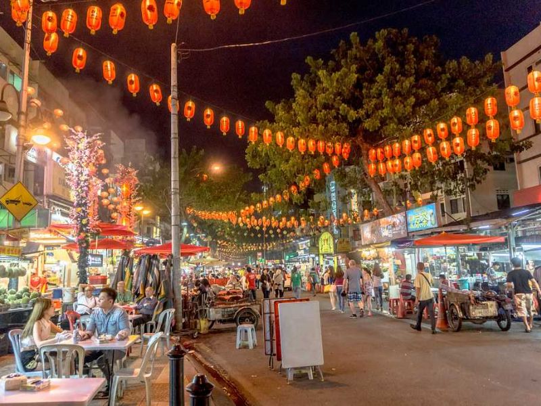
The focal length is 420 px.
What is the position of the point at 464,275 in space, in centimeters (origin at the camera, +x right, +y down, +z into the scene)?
(886, 332, 1938)

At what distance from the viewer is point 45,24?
963 cm

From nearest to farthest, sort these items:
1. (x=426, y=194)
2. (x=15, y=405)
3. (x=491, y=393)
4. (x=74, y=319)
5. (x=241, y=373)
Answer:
1. (x=15, y=405)
2. (x=491, y=393)
3. (x=241, y=373)
4. (x=74, y=319)
5. (x=426, y=194)

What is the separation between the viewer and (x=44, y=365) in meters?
5.78

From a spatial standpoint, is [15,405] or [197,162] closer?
[15,405]

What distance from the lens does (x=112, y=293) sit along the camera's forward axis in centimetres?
655

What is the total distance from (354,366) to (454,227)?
475 inches

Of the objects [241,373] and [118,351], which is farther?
[241,373]

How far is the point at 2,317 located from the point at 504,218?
1516cm

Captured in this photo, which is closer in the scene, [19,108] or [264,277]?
[19,108]

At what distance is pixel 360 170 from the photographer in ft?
78.0

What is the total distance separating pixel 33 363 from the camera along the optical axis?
664 cm

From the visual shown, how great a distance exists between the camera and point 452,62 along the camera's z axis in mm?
20297

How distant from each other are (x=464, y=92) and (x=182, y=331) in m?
16.6

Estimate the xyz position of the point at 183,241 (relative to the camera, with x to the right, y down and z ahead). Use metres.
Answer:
(-7.42, 3.32, 36.19)

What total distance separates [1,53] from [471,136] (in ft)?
74.5

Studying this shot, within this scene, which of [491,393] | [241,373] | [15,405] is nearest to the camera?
[15,405]

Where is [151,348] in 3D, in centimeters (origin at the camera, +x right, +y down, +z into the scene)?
(-164, 200, 582)

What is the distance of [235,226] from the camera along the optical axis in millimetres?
56500

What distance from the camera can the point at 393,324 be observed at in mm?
13555

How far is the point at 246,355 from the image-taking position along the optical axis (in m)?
9.80

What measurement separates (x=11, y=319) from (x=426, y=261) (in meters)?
17.8

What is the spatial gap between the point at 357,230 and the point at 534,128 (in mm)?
27013
